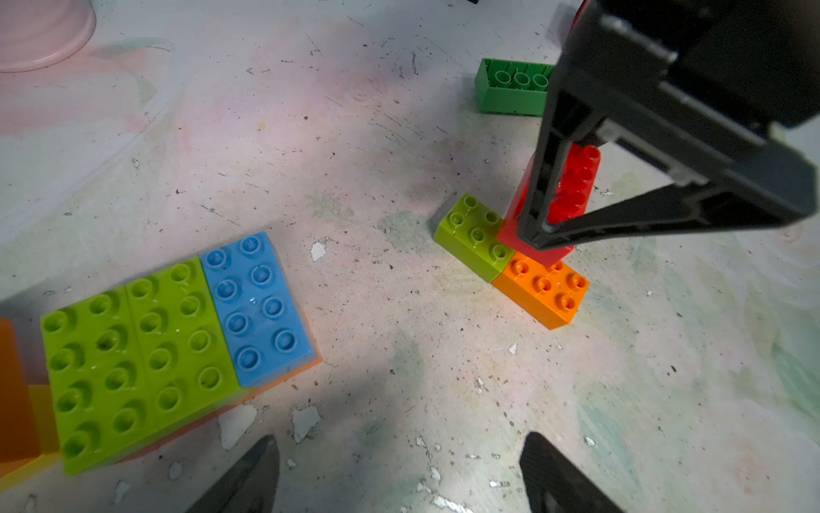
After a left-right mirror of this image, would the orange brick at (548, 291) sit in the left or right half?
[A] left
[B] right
[A]
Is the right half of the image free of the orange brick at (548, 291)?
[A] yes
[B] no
[B]
